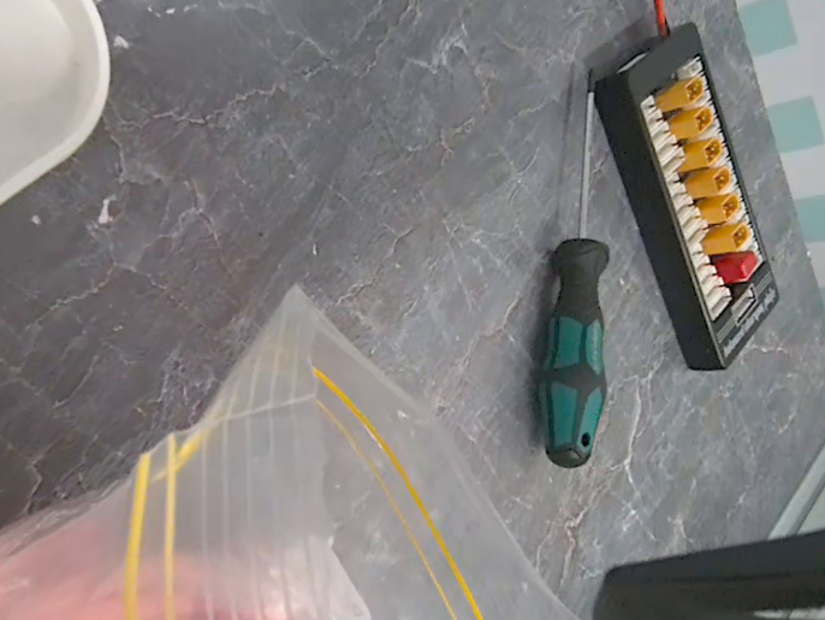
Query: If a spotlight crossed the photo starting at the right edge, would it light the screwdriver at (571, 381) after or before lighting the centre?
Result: before
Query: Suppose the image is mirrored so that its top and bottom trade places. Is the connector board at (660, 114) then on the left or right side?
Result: right
